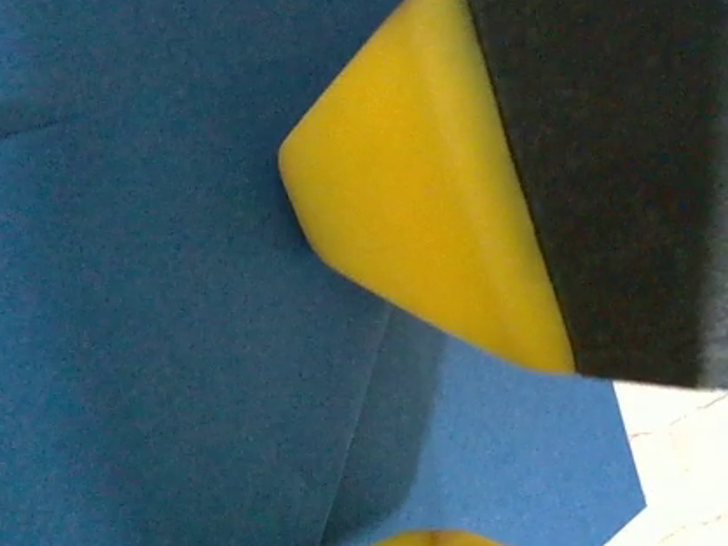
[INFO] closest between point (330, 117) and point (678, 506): point (330, 117)
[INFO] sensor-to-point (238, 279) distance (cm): 8.3
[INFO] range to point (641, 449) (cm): 12.2
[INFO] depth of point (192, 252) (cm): 8.1
